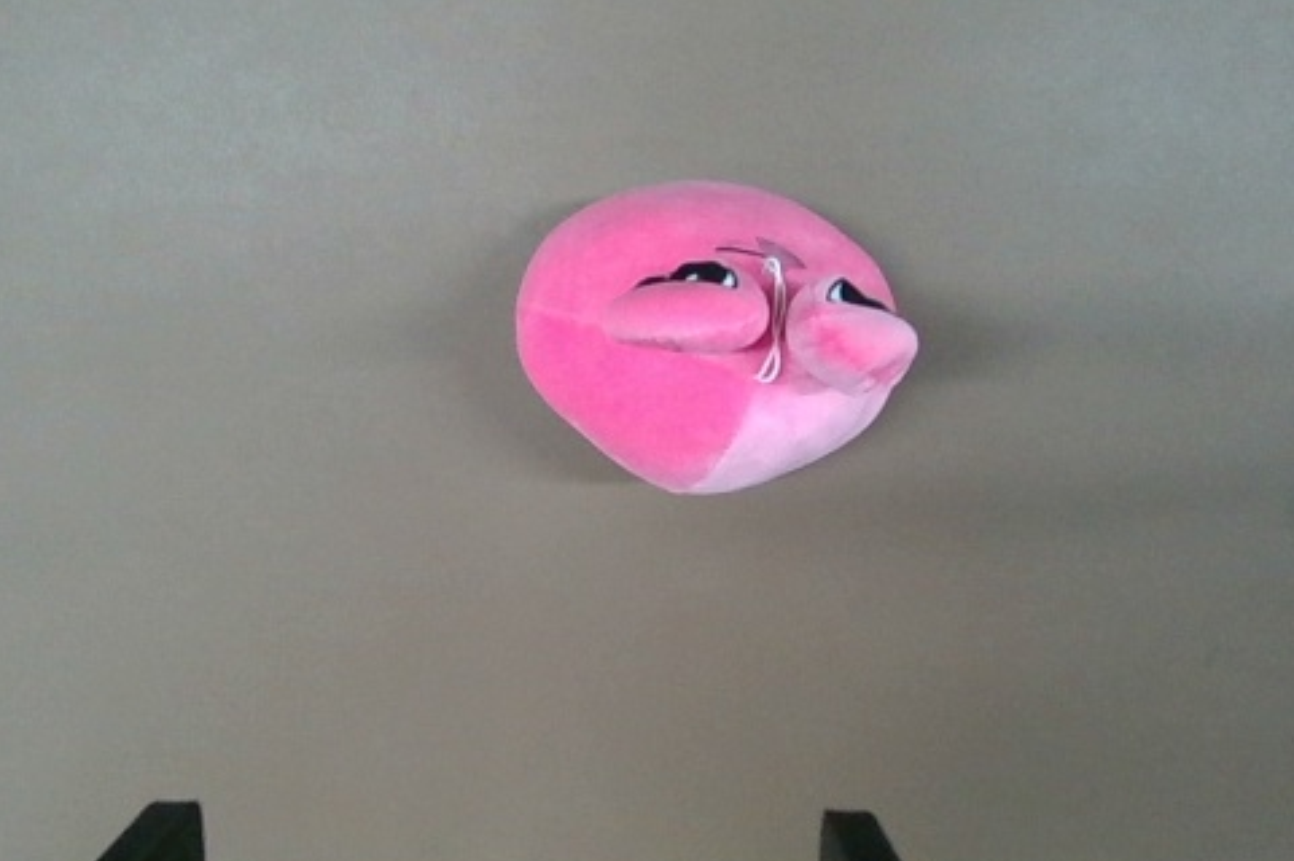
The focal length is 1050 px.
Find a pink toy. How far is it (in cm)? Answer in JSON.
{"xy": [706, 324], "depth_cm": 39.2}
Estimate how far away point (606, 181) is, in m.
0.552
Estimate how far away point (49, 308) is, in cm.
58.5
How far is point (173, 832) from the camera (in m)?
0.143
